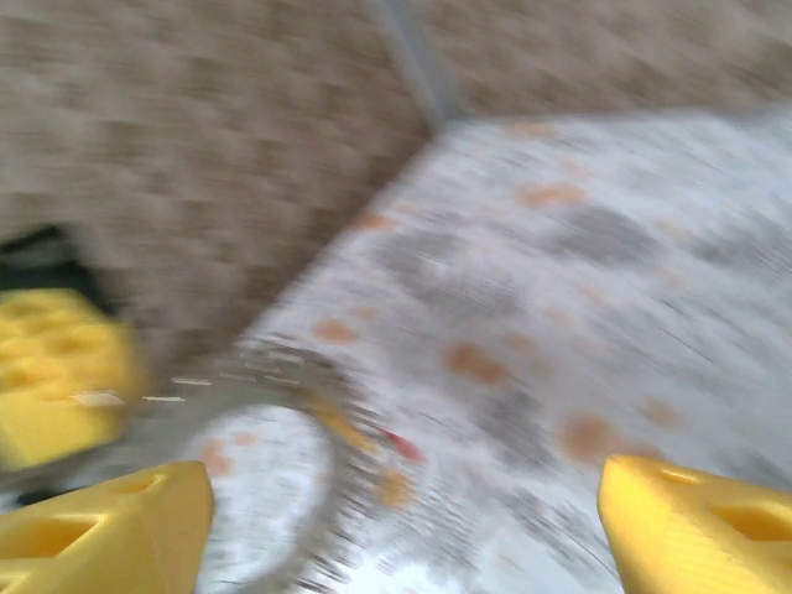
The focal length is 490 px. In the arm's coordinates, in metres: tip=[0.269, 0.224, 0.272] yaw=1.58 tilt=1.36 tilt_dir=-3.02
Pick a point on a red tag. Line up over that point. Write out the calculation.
Red tag: at (402, 446)
Spot straight below the gripper: below the picture
Offset right in the picture ≈ -0.138 m
Offset up in the picture ≈ 0.202 m
Picture right, in the arm's axes = (cos(yaw), sin(yaw)) = (cos(1.58), sin(1.58)) = (-0.009, 1.000)
Picture up, in the arm's axes = (-sin(yaw), cos(yaw)) = (-1.000, -0.009)
Move = offset right × picture right + offset up × picture up = -0.138 × (-0.009, 1.000) + 0.202 × (-1.000, -0.009) = (-0.201, -0.140) m
Goal = tip + move = (0.269, 0.224) + (-0.201, -0.140) = (0.068, 0.084) m
Distance to move = √((-0.201)² + (-0.140)²) = 0.245 m
Lined up already (within 0.02 m)? 0.245 ≥ 0.02, so no
